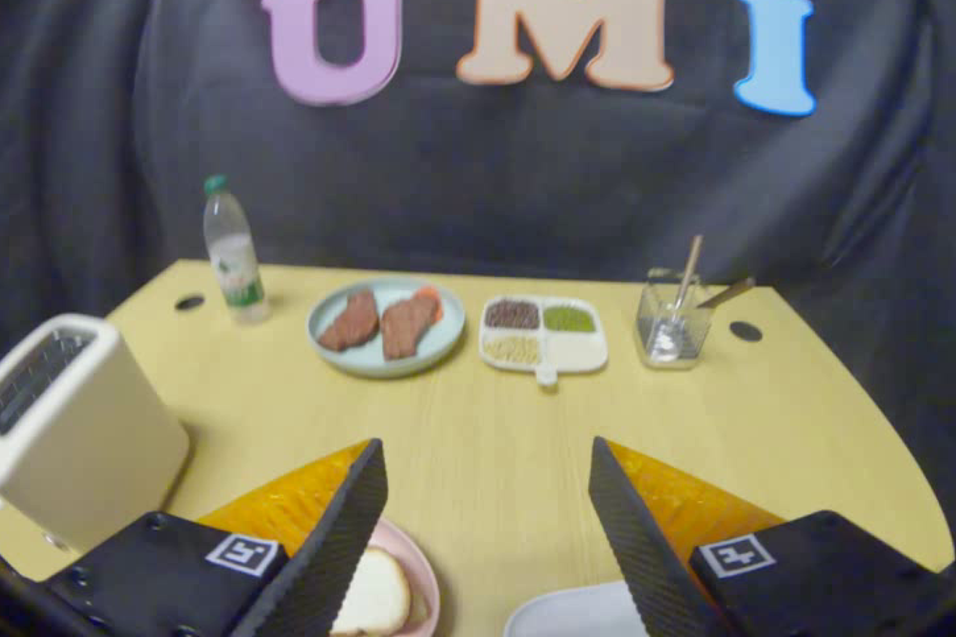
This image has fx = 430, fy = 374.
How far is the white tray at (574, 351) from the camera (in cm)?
55.4
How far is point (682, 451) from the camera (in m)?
0.382
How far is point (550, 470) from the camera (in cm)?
36.0
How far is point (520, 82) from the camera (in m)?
0.619
